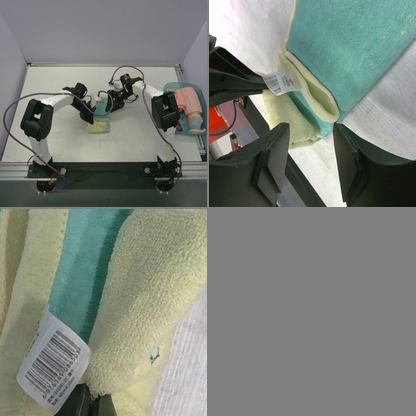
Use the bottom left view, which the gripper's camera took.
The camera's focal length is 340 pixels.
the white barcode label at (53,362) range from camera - 0.131 meters
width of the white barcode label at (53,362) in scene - 0.024 meters
